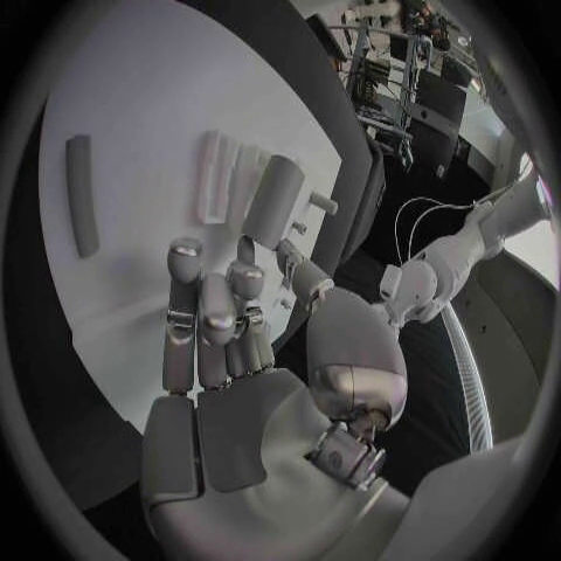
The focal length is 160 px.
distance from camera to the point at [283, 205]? 4.6 inches.
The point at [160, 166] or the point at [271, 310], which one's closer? The point at [160, 166].
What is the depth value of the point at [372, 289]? 67.1 inches.
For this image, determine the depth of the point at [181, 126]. 2.8 inches.
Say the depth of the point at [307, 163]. 7.4 inches.
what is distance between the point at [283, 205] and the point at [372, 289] 77.4 inches.
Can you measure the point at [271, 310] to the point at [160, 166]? 10.2 inches.
